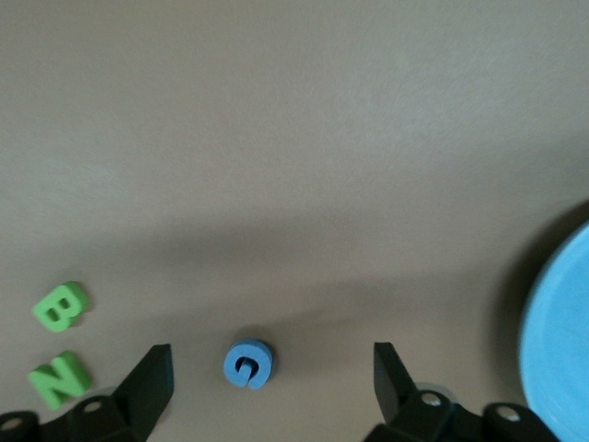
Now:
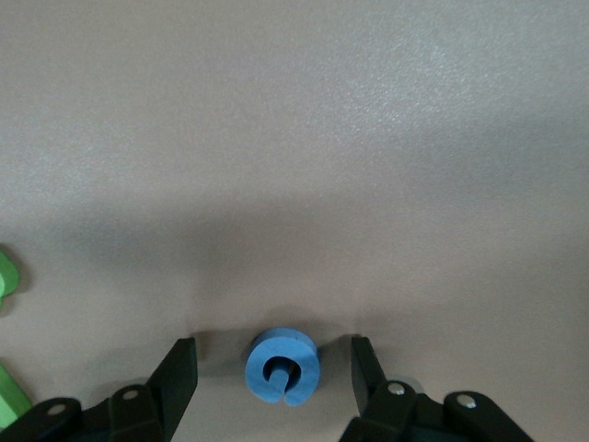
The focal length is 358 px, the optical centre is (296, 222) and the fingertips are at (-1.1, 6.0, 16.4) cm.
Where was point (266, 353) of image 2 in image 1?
[237, 354]
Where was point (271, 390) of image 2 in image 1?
[240, 378]
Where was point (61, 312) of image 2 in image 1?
[111, 324]
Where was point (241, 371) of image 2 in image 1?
[221, 365]
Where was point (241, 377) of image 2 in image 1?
[221, 369]
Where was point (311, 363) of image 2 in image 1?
[265, 362]
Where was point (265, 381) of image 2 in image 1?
[236, 372]
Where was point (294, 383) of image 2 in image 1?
[254, 374]
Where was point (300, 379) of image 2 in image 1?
[258, 372]
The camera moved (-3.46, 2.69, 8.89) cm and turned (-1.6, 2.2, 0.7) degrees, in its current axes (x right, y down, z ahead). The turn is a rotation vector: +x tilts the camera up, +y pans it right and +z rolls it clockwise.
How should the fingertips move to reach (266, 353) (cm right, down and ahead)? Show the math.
Match in image 1: (237, 354)
Lens distortion: small
With the camera's turn undone = (237, 354) rotated by (1.6, -2.2, -0.7) degrees = (225, 344)
Parallax in x = 225 − 266 = -41 px
Pixels from centre = 225 − 296 = -71 px
Depth = (focal length × move right − pixels from centre × move ahead) / parallax = (358 × (-3.46) − (-71) × 8.89) / (-41) = (-1238.68 − (-631.19)) / (-41) = -607.49 / (-41) = 14.8 cm
Right of the camera = (x − centre x) × depth / focal length = (266 − 296) × 14.8 / 358 = -1.2 cm
Down from the camera = (y − centre y) × depth / focal length = (353 − 222) × 14.8 / 358 = 5.4 cm
Offset = (right, down, depth) − fingertips = (-1.2, 5.4, 14.8) − (-1.1, 6.0, 16.4) = (-0.1, -0.6, -1.6) cm
Between the fingers? yes
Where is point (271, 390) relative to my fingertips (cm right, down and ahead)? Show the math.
Match in image 1: (240, 378)
Lens distortion: small
With the camera's turn undone = (240, 378) rotated by (1.6, -2.2, -0.7) degrees = (228, 368)
Parallax in x = 228 − 271 = -43 px
Pixels from centre = 228 − 296 = -68 px
Depth = (focal length × move right − pixels from centre × move ahead) / parallax = (358 × (-3.46) − (-68) × 8.89) / (-43) = (-1238.68 − (-604.52)) / (-43) = -634.16 / (-43) = 14.7 cm
Right of the camera = (x − centre x) × depth / focal length = (271 − 296) × 14.7 / 358 = -1.0 cm
Down from the camera = (y − centre y) × depth / focal length = (390 − 222) × 14.7 / 358 = 6.9 cm
Offset = (right, down, depth) − fingertips = (-1.0, 6.9, 14.7) − (-1.1, 6.0, 16.4) = (0.1, 0.9, -1.7) cm
Between the fingers? yes
